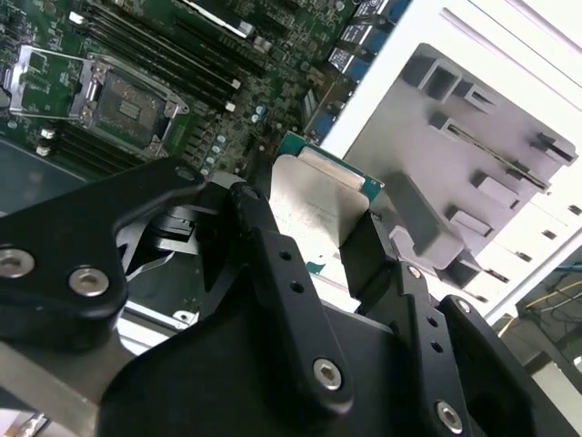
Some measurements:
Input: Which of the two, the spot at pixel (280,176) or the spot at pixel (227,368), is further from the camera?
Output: The spot at pixel (280,176)
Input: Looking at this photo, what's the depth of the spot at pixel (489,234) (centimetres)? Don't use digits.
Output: Forty-four centimetres
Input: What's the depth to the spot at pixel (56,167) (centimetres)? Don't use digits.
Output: Thirty-eight centimetres
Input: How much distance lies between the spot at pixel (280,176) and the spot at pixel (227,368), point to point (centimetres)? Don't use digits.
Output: Nine centimetres
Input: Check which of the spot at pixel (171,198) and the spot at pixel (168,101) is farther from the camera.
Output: The spot at pixel (168,101)
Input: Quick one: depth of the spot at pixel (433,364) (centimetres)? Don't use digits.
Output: Eight centimetres
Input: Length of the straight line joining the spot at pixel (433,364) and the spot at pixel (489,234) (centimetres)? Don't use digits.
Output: Forty-two centimetres
